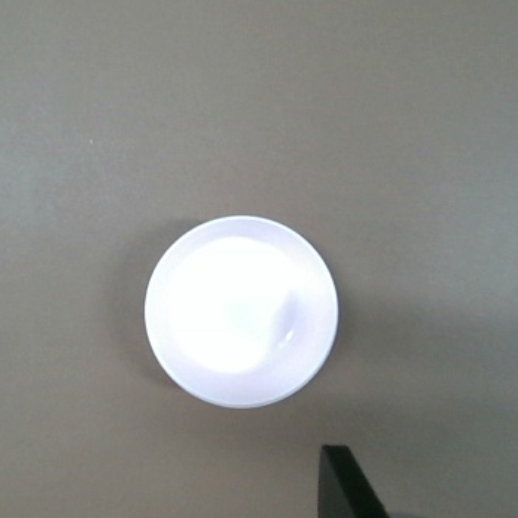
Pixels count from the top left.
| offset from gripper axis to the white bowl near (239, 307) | 2 in right, 0 in up |
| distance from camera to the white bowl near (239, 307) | 15 in |
